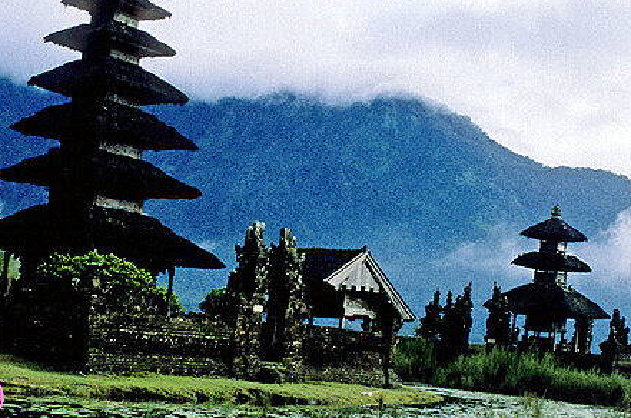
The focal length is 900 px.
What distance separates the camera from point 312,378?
28.0 metres

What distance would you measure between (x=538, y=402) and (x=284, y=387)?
6691 millimetres

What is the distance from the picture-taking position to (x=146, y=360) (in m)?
21.9

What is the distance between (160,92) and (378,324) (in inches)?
513

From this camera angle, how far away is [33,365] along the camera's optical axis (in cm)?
2081

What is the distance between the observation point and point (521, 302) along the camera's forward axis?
1862 inches

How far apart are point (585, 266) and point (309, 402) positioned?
2780 cm

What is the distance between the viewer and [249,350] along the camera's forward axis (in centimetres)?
2512

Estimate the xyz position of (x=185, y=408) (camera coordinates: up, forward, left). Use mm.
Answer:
(-4424, 19434, 2881)

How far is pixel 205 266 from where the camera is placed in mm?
32272

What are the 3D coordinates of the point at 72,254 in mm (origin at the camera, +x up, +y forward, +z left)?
(-1548, 30593, 8445)

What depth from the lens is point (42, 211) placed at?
3287cm

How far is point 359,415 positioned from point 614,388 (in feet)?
59.7

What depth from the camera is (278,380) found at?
25.5 metres

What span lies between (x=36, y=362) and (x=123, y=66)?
51.3 feet

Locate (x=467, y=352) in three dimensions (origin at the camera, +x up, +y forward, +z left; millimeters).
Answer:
(-6511, 40863, -6707)

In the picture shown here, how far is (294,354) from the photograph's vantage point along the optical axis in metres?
26.9
